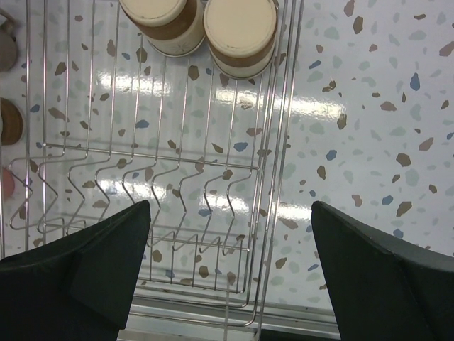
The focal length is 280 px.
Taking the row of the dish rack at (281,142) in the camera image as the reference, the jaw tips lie below it.
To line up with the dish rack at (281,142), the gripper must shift right.
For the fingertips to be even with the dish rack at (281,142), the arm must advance 7.4 inches.
